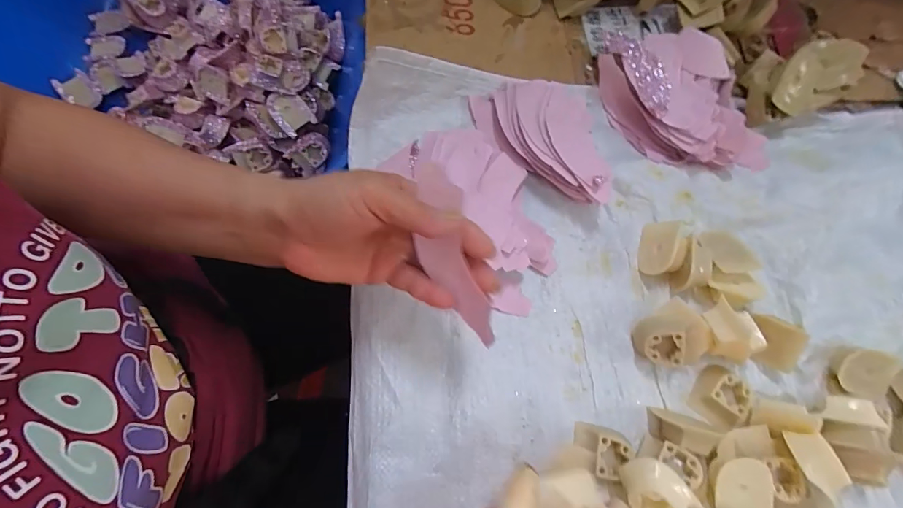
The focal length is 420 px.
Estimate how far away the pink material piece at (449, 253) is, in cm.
27.2
